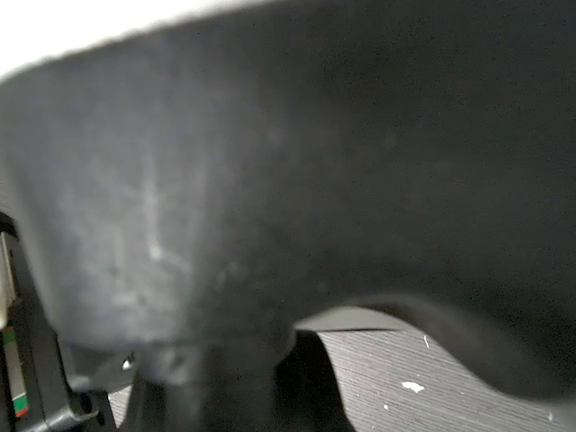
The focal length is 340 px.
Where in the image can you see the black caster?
(218, 406)

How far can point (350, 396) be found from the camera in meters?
0.247

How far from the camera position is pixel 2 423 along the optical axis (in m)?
0.115

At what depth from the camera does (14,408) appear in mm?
117

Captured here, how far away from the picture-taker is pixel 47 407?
0.387ft

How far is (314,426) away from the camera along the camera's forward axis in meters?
0.062
